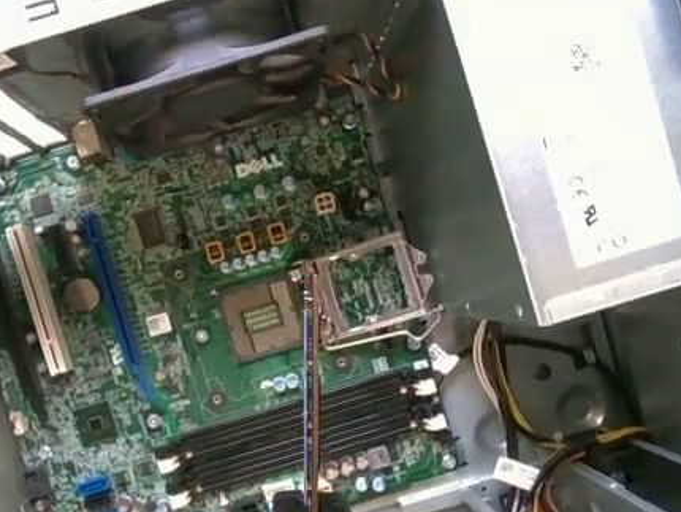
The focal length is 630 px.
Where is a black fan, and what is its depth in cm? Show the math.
Position in the image: (214, 62)
Opposite edges: (84, 103), (325, 30)
Span in the image = √((325 − 84)² + (103 − 30)²) = 252 px
Actual span ≈ 8.6 cm
Distance from the camera = focal length × actual span / span in the image = 630 × 8.6 / 252 = 21.5 cm
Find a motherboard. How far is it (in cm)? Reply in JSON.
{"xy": [133, 284], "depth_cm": 36.1}
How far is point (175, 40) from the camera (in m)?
0.217
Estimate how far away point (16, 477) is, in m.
0.355
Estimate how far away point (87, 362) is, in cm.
36.3
